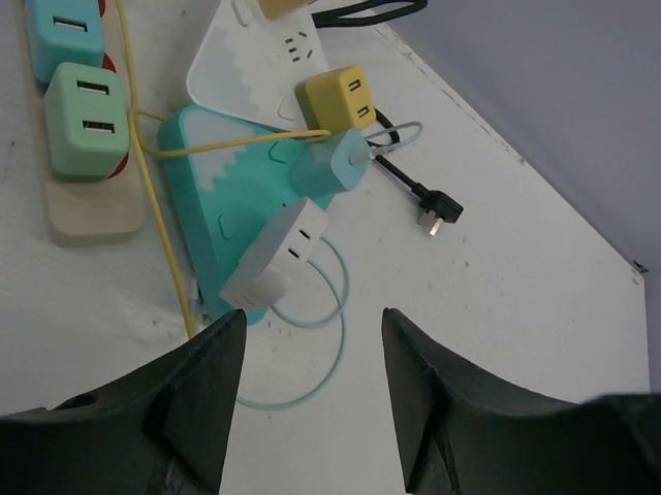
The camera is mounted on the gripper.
Should a planner that only sees the left half of the picture be able to grasp the teal plastic socket block at [86, 118]? Answer: yes
Is the teal plug adapter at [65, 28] closer to the image's right edge than to its left edge? Answer: no
Cutting the print down the middle and keeping only the right piece, would you still have most of the teal plug adapter? Answer: no
Do you agree or disagree: the gripper isn't to the right of the teal plastic socket block at [86, 118] in the wrist camera image. Answer: disagree
